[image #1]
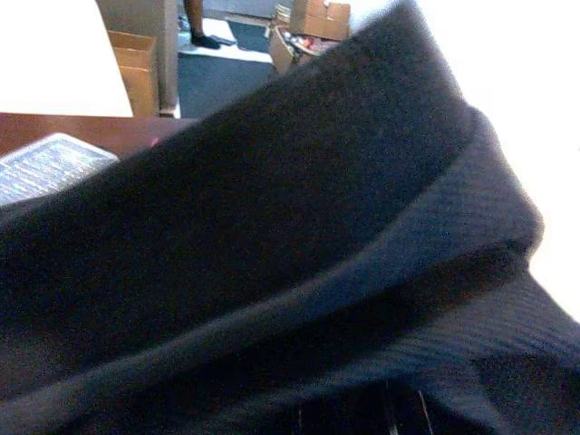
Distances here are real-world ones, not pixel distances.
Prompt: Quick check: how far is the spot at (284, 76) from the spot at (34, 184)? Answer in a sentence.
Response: The spot at (34, 184) lies at a distance from the spot at (284, 76) of about 13.3 inches.

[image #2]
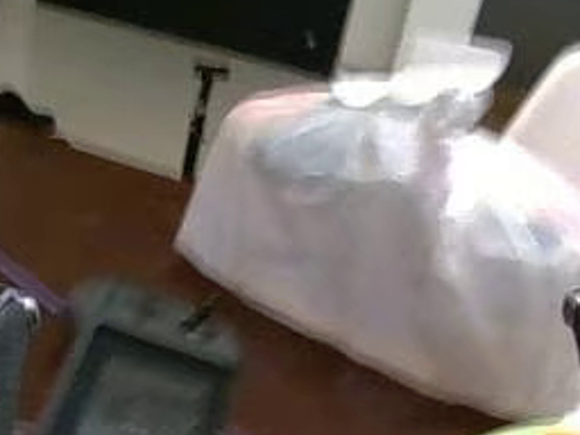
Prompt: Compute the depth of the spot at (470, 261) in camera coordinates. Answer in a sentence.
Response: In camera coordinates, the spot at (470, 261) has a depth of 18.9 inches.

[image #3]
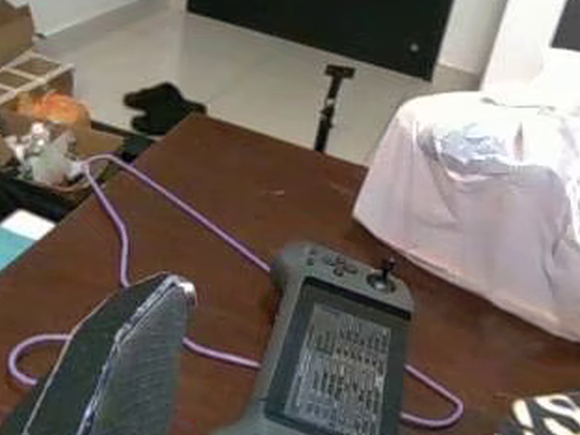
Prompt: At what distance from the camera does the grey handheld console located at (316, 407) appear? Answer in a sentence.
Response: Looking through the camera, the grey handheld console located at (316, 407) is about 15.3 inches away.

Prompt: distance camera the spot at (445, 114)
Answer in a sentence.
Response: In camera coordinates, the spot at (445, 114) has a depth of 22.0 inches.

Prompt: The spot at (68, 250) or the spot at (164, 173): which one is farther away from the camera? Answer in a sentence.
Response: Comparing the spot at (68, 250) with the spot at (164, 173), the object at greater depth is the spot at (164, 173).

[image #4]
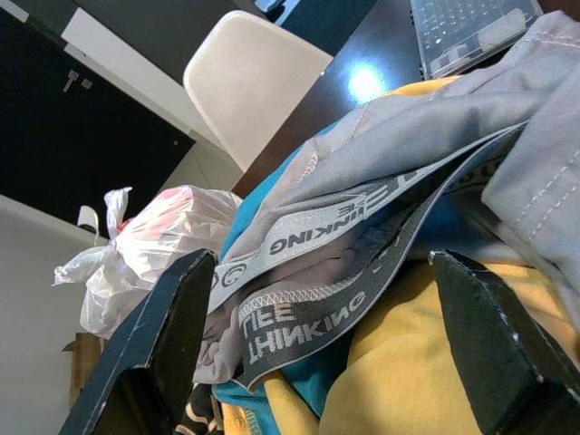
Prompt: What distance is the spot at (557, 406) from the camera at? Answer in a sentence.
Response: The spot at (557, 406) appears at a camera distance of 2.7 inches.

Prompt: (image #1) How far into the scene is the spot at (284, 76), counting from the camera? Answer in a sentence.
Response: The distance between the lens and the spot at (284, 76) is 2.6 inches.

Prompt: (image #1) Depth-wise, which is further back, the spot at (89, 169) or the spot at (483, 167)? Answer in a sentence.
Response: When the spot at (89, 169) and the spot at (483, 167) are compared by camera distance, the farther is the spot at (89, 169).

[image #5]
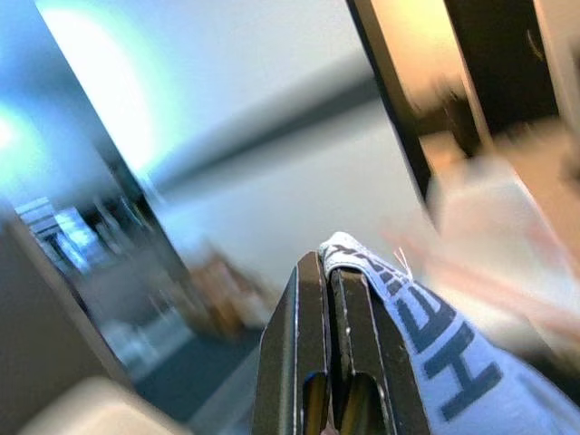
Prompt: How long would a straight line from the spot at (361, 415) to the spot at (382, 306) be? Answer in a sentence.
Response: Measured point to point, the spot at (361, 415) and the spot at (382, 306) are 0.9 inches apart.

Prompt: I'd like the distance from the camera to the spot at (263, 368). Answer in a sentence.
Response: The spot at (263, 368) sits 2.8 inches from the camera.

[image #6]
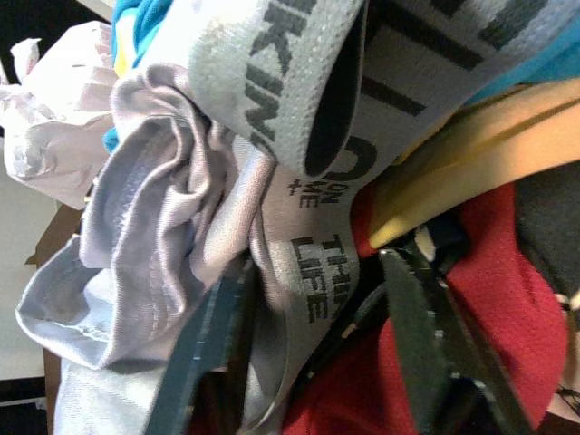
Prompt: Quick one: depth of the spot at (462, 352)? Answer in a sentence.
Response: From where the picture was taken, the spot at (462, 352) is about 2.8 inches away.

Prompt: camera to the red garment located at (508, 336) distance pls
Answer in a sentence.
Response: From the lens, the red garment located at (508, 336) is about 3.2 inches away.

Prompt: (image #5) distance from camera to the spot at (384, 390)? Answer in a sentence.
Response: The distance between the lens and the spot at (384, 390) is 2.5 inches.

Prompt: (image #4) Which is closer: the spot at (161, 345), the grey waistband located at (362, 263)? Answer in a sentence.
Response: Comparing how far the spot at (161, 345) and the grey waistband located at (362, 263) are from the camera, the nearer is the spot at (161, 345).

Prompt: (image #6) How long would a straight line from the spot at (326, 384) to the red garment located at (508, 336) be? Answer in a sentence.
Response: The 3D distance between the spot at (326, 384) and the red garment located at (508, 336) comes to 2.2 inches.

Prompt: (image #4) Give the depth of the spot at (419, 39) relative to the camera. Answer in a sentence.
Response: From the lens, the spot at (419, 39) is about 14.2 inches away.

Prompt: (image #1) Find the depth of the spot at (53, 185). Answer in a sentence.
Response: The camera's distance to the spot at (53, 185) comes out to 12.8 inches.

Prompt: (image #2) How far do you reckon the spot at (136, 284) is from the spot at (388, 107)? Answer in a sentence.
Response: The real-world distance between the spot at (136, 284) and the spot at (388, 107) is approximately 7.3 inches.

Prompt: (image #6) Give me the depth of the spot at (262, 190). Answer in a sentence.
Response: In camera coordinates, the spot at (262, 190) has a depth of 3.6 inches.

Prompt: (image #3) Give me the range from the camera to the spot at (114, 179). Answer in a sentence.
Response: The spot at (114, 179) lies at roughly 23.4 inches from the camera.

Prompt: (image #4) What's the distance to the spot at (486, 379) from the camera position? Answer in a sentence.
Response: In camera coordinates, the spot at (486, 379) has a depth of 3.2 inches.

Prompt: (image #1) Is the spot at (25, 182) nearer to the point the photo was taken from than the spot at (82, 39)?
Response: yes

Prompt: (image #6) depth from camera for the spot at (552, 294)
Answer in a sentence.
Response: The depth of the spot at (552, 294) is 3.3 inches.

